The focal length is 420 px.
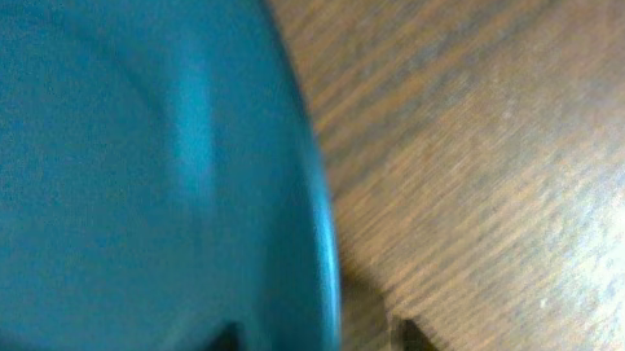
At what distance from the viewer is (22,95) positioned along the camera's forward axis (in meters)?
0.109

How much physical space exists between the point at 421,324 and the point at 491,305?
0.017 m

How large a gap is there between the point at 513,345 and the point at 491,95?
0.059 meters

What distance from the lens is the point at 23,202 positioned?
11.4cm

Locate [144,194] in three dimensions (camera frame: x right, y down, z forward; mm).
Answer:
(-42, 5, 105)

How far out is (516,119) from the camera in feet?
0.310

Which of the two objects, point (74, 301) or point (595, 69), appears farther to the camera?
point (74, 301)

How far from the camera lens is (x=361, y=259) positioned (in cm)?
10.5

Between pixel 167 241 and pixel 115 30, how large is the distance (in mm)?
52

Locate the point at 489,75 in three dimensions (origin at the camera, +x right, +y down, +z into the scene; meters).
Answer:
(0.040, -0.022, 0.095)

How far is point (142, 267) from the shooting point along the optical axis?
0.354ft

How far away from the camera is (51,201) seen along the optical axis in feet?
0.367

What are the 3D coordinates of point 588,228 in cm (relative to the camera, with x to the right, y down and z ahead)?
(6.2, 1.2, 9.3)

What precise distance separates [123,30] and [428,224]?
3.39 inches

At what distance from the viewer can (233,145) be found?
0.099m

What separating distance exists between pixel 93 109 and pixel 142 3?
29 millimetres

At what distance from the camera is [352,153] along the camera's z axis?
0.337ft

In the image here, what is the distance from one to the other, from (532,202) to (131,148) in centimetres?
9.6

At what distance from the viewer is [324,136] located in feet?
0.340

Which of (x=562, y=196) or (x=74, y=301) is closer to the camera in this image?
(x=562, y=196)
